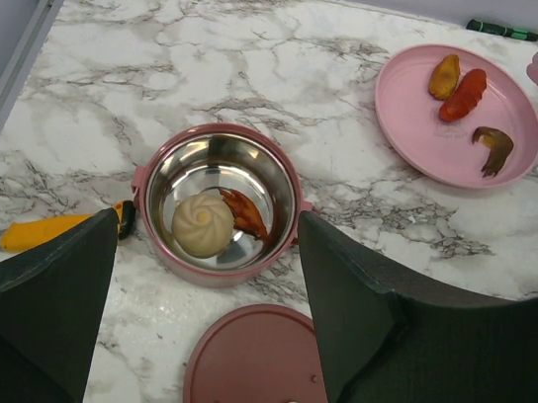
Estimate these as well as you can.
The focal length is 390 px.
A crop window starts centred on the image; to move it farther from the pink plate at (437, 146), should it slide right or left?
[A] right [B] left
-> B
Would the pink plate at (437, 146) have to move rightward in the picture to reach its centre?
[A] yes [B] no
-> B
